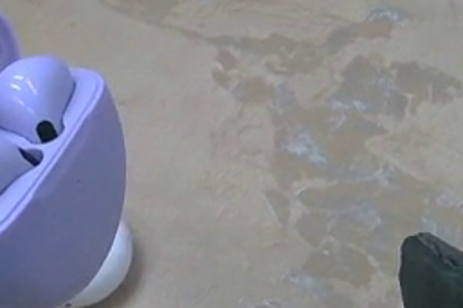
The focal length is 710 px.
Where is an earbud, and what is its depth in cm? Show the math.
Position in the image: (33, 89)
Edges: (20, 133), (42, 57)
Apparent size = sqrt((42 - 20)^2 + (133 - 57)^2) = 79 px
True size: about 1.4 cm
Depth = focal length * true size / apparent size = 710 * 1.4 / 79 = 12.6 cm
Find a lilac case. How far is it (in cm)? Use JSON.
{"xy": [29, 254], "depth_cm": 11.4}
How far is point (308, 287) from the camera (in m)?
0.302
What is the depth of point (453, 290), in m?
0.120
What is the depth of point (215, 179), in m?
0.336
